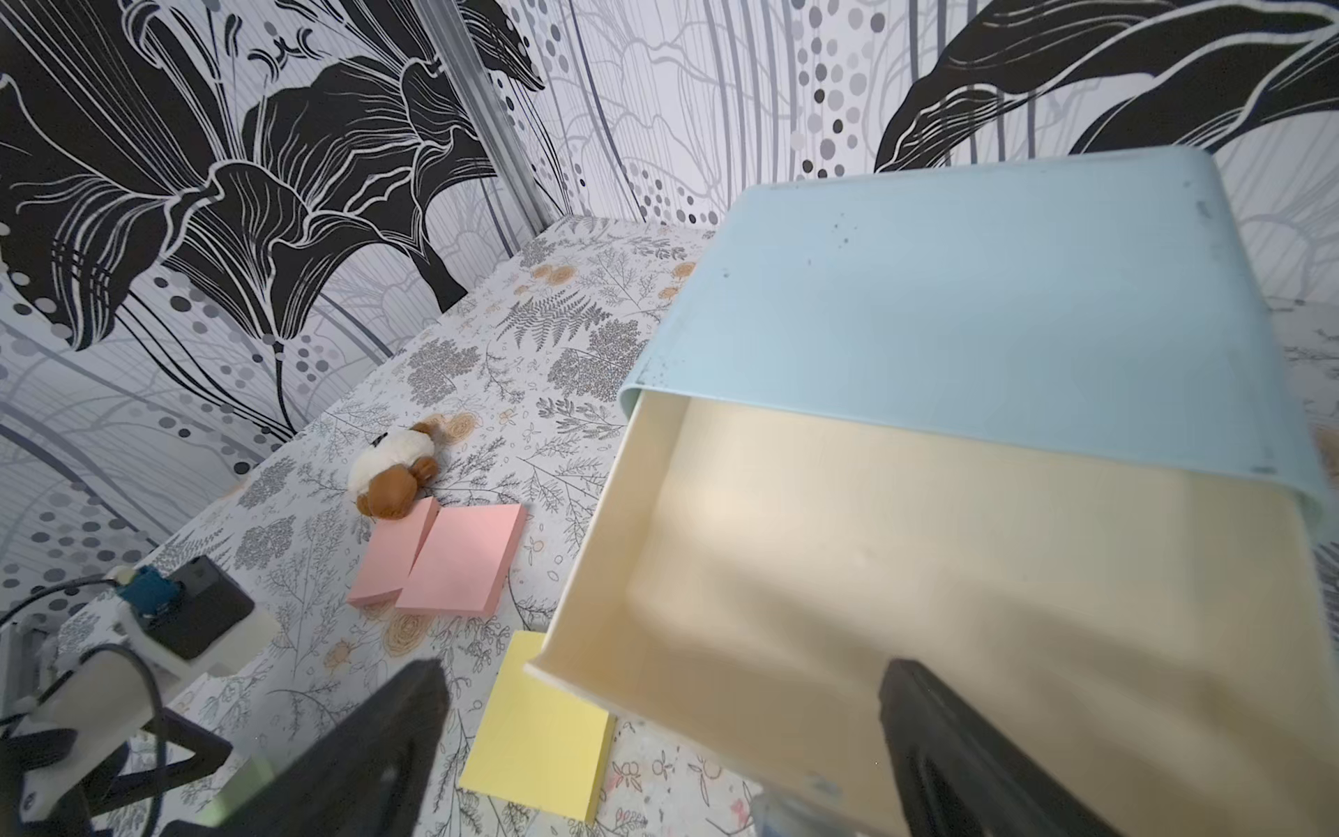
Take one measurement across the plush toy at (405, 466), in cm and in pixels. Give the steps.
True size ~ 5.9 cm
Edge pixels: (372, 442), (427, 483)
Apparent size = sqrt((427 - 372)**2 + (483 - 442)**2) = 69 px
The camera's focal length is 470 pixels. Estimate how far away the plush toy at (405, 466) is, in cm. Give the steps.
Distance = focal length * true size / apparent size = 470 * 5.9 / 69 = 40.2 cm
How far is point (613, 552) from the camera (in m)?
0.17
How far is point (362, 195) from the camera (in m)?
0.59
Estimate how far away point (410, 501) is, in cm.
39.3
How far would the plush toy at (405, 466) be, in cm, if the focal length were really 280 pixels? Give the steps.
Distance = focal length * true size / apparent size = 280 * 5.9 / 69 = 23.9 cm
